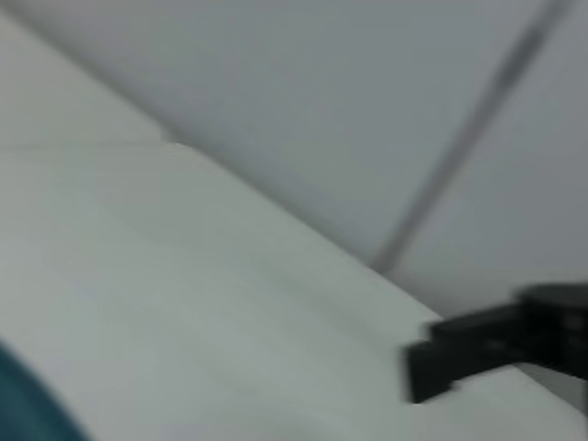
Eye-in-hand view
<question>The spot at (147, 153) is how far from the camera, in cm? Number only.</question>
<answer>85.5</answer>
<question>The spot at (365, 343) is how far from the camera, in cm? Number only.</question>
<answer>73.8</answer>
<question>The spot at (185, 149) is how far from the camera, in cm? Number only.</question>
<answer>91.2</answer>
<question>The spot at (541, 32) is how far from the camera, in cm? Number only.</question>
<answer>84.0</answer>
